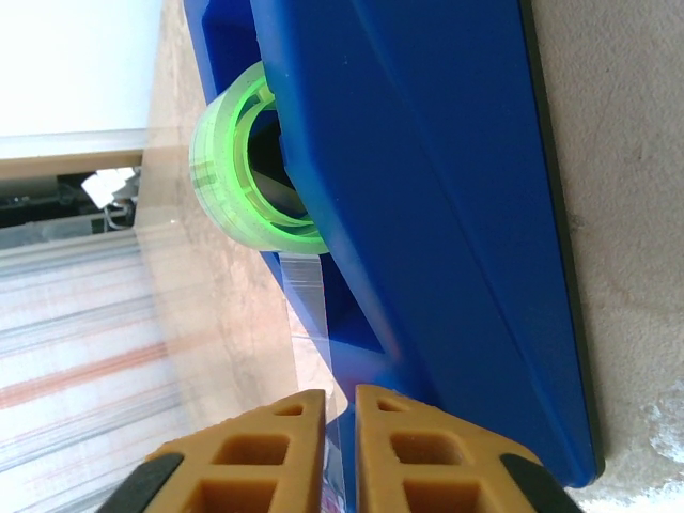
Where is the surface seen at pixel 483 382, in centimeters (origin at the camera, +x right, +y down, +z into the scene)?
(3.1, 2.7, 9.0)

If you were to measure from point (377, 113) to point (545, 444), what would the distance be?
0.278ft

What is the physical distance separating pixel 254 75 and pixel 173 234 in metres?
0.51

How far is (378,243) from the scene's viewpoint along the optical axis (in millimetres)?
79

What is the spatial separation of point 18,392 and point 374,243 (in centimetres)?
93.6

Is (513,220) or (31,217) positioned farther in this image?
(31,217)

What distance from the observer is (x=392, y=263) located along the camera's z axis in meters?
0.08

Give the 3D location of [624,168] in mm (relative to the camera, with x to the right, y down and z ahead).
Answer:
(63, -19, 93)

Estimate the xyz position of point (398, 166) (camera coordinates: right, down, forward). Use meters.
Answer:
(0.011, -0.017, 0.080)

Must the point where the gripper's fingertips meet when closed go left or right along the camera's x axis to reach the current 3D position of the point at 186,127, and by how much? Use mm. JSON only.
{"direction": "left", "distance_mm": 141}

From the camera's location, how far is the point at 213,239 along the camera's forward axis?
38.7 cm

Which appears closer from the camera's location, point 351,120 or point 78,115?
point 351,120

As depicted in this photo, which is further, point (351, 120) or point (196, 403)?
point (196, 403)

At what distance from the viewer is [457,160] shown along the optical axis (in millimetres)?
86

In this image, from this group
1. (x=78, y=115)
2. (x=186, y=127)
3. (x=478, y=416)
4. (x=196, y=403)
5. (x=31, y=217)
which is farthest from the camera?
(x=31, y=217)

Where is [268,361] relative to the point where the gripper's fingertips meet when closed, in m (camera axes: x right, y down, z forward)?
(-0.056, 0.050, 0.235)

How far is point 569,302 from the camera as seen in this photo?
0.334ft

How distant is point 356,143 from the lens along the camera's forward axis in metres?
0.08

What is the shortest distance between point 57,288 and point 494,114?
948 mm

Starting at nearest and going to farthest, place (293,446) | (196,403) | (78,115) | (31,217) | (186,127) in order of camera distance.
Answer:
(293,446), (186,127), (78,115), (196,403), (31,217)

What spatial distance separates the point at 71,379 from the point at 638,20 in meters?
0.96

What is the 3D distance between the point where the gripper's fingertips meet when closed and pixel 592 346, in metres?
0.07

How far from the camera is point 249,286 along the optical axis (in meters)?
0.33

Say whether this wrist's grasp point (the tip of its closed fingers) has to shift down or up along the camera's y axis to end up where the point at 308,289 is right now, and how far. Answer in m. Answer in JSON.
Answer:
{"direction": "up", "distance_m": 0.026}

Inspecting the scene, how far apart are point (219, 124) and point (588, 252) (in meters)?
0.09

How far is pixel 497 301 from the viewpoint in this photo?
9.0 cm

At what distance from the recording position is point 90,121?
0.60 metres
